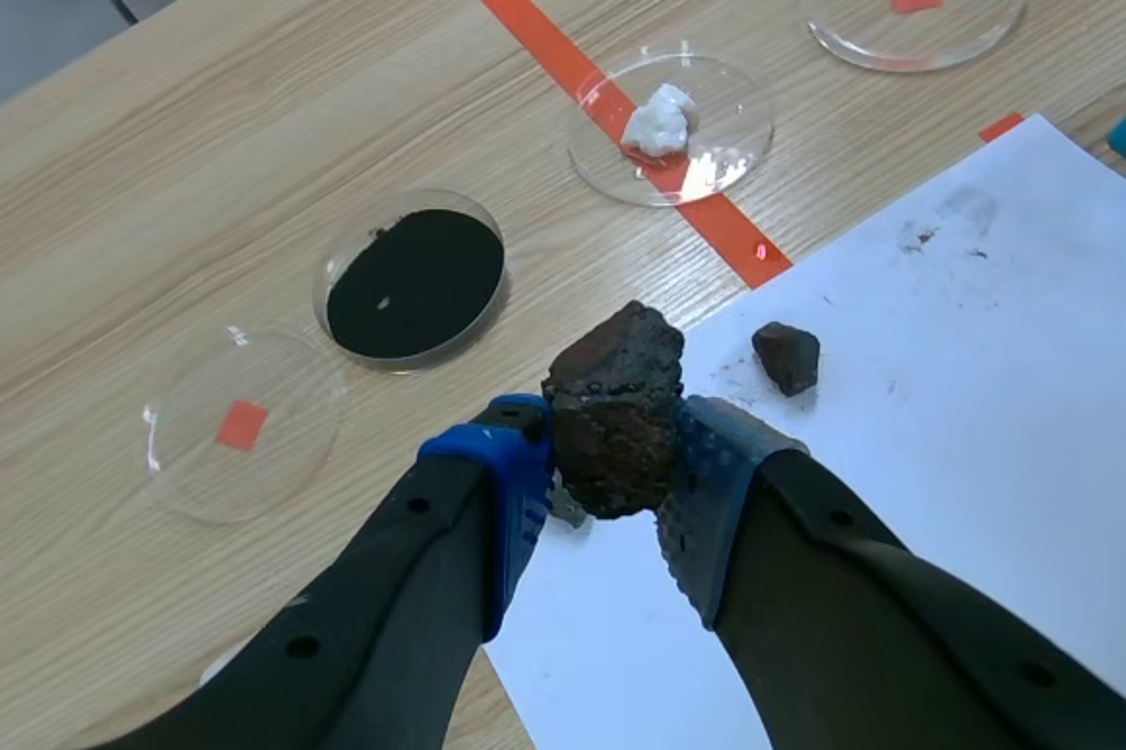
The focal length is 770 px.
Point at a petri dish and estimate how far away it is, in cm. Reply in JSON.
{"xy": [890, 8], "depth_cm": 34.8}
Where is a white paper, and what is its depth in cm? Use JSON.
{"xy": [971, 312], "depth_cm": 28.1}
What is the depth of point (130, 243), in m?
0.391
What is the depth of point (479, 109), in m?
0.378
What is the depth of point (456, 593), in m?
0.106
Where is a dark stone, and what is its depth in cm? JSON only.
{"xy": [615, 386], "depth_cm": 11.6}
